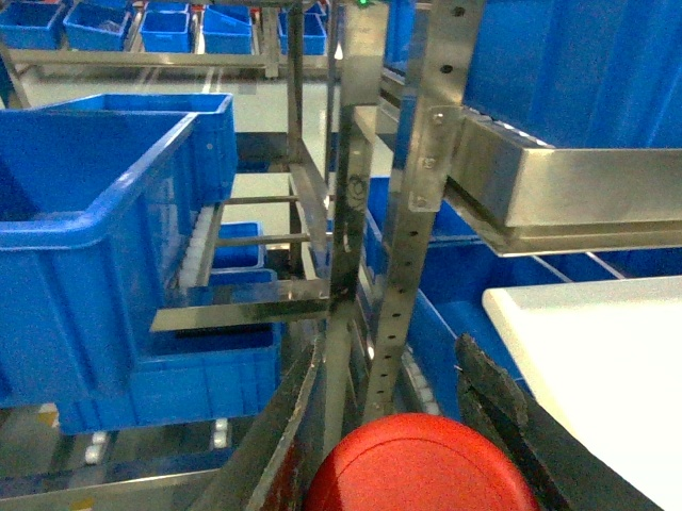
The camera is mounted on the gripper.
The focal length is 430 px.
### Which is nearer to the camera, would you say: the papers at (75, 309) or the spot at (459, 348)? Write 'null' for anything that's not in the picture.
null

### Compute the depth of the spot at (500, 137) in camera coordinates. I need it in mm. A rough figure will do.
approx. 411 millimetres

### Point to a large blue container. Write 'null' for anything that's not in the picture.
(86, 245)

